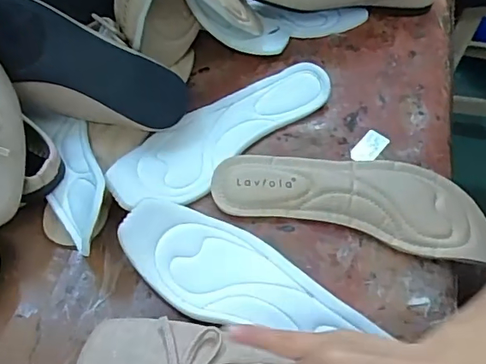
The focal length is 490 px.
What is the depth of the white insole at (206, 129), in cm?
44.2
